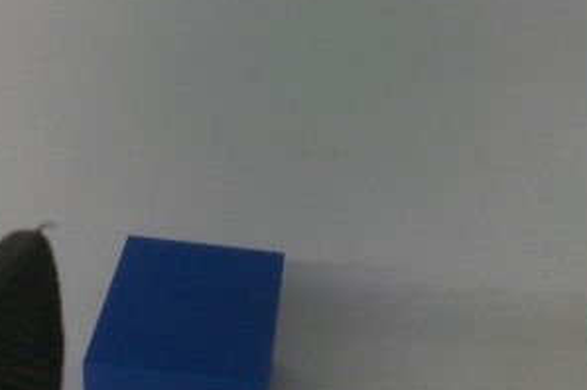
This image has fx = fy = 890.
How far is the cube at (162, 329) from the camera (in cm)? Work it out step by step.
Physical span ≈ 5.1 cm
Edges: (98, 322), (274, 342)
Span in the image = sqrt((274 - 98)^2 + (342 - 322)^2) = 177 px
Distance = focal length * physical span / span in the image = 890 * 5.1 / 177 = 25.6 cm
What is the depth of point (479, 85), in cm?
46.8
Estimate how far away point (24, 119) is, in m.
0.415
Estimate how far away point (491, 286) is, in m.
0.348
